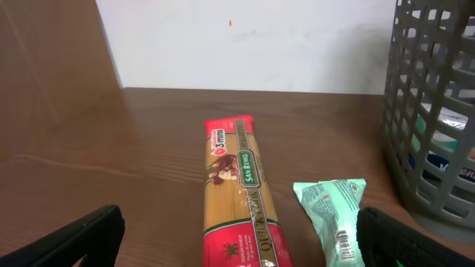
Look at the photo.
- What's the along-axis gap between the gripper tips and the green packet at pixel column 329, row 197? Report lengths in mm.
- 133 mm
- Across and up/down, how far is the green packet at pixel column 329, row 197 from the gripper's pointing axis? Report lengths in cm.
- right by 9.8 cm; down by 10.5 cm
